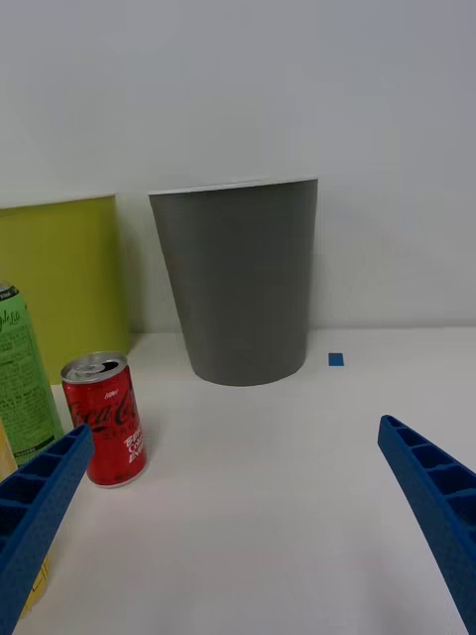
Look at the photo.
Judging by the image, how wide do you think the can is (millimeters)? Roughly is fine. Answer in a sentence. Width-wise, the can comes in at 51 millimeters.
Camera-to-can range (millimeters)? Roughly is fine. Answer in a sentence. From where the picture was taken, the can is about 303 millimeters away.
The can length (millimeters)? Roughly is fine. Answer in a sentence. In the real world, the longest dimension of the can is about 113 millimeters.
